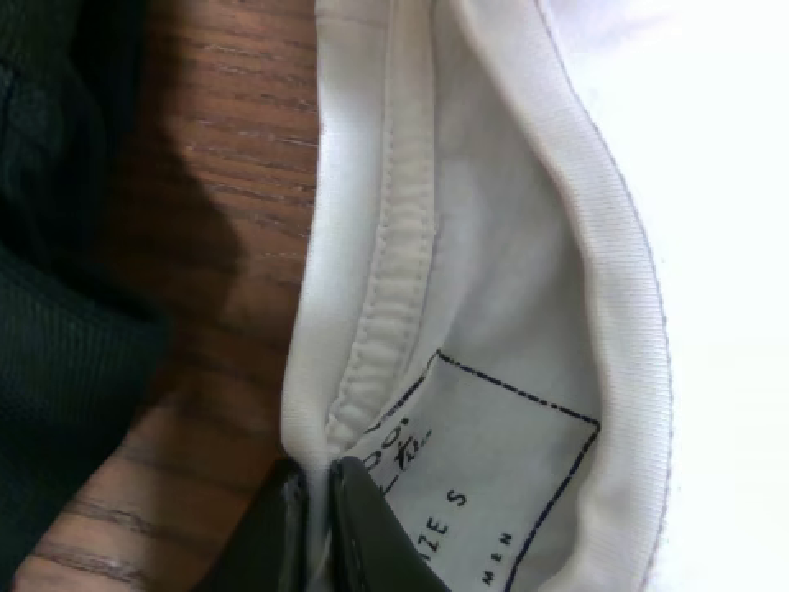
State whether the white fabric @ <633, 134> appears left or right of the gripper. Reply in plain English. The lateral correction needed for the white fabric @ <633, 134> is to the right.
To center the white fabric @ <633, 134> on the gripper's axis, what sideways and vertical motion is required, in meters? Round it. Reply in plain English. Aligning the claw with the white fabric @ <633, 134> in the gripper's own frame takes 0.06 m to the right and 0.06 m up.
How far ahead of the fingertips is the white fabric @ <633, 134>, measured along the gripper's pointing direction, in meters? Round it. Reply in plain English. The fingertips would draw even with the white fabric @ <633, 134> after a forward move of 0.03 m.
